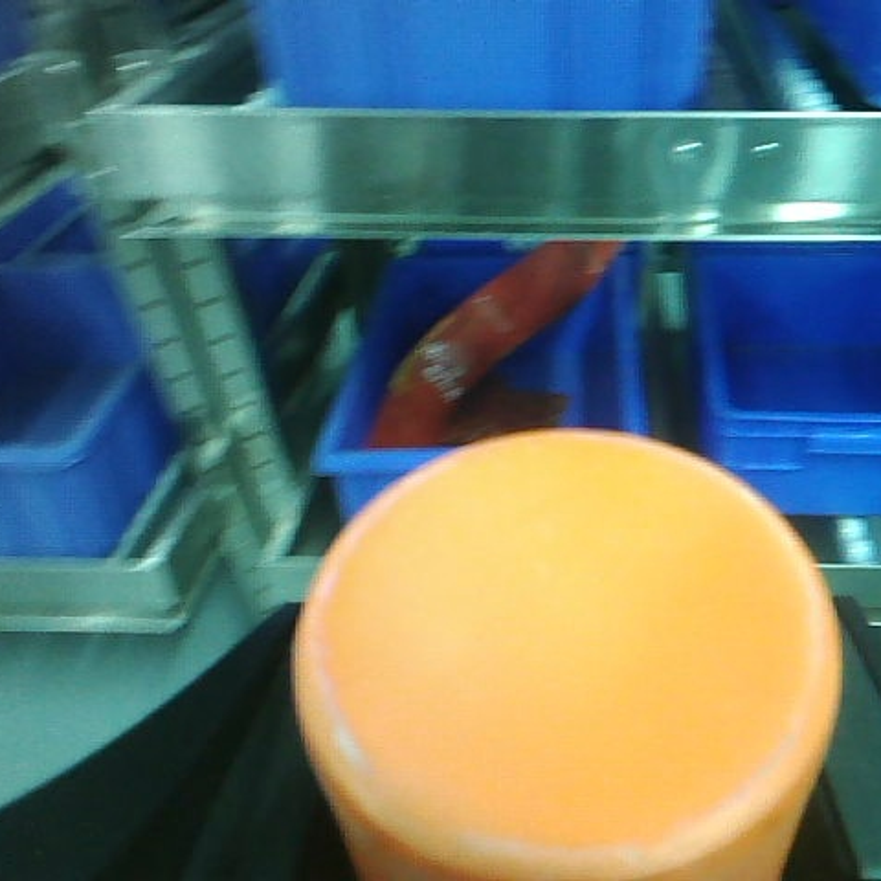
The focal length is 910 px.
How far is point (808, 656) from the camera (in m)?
0.078
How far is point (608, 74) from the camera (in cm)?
64.7
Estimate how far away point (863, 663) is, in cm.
9.4
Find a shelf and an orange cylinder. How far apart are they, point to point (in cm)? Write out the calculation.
Shelf: at (538, 167), depth ≈ 67.2 cm
Orange cylinder: at (564, 643), depth ≈ 8.0 cm
Difference in the image plane ≈ 19.2 cm
Depth difference = 67.2 - 8.0 = 59.2 cm
Distance = sqrt(difference in the image plane^2 + depth difference^2) = sqrt(19.2^2 + 59.2^2) = 62.2 cm
